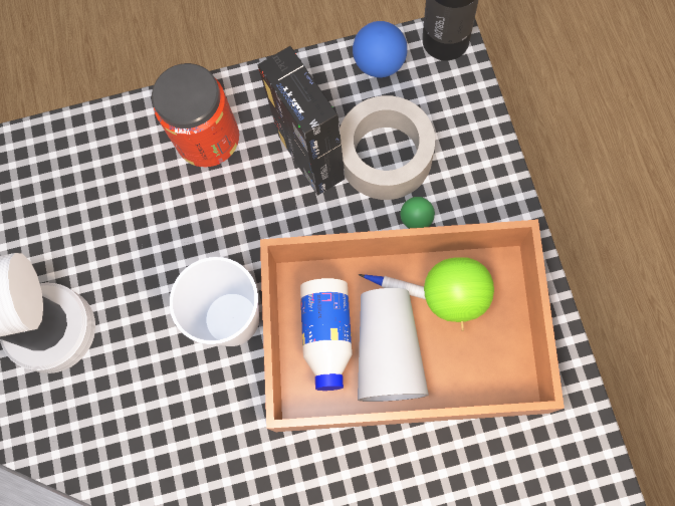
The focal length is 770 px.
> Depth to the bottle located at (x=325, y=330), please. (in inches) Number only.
32.2
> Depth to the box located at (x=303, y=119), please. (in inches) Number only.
30.0
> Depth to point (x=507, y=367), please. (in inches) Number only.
33.8
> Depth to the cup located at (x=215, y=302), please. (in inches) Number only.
35.2
